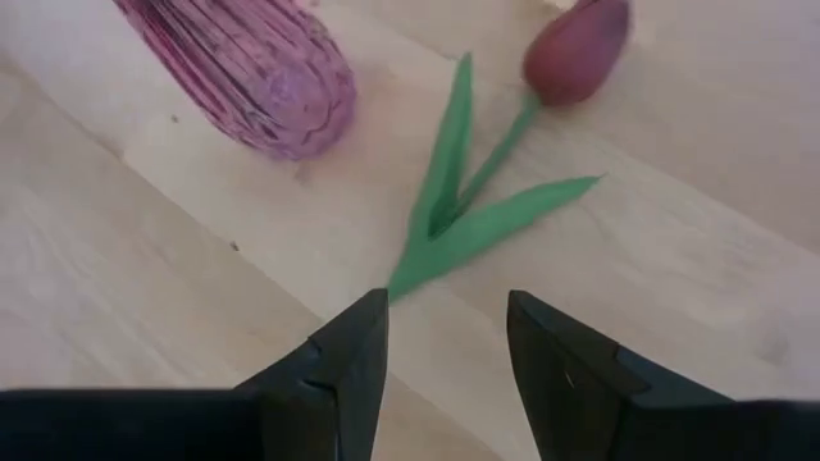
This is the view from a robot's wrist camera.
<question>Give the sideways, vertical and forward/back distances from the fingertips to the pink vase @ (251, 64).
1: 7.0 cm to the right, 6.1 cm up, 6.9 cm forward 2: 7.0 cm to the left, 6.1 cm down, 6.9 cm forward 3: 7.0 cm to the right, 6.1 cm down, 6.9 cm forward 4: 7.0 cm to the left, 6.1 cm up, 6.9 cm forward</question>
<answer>4</answer>
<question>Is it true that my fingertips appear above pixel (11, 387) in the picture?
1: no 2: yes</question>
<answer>2</answer>
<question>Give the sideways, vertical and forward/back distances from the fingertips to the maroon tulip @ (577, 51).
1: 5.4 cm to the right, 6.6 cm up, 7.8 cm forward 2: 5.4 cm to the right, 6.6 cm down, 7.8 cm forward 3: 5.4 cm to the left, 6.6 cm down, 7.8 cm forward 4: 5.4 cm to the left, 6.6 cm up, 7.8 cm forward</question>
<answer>1</answer>
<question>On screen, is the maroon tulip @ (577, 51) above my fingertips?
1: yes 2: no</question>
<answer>1</answer>
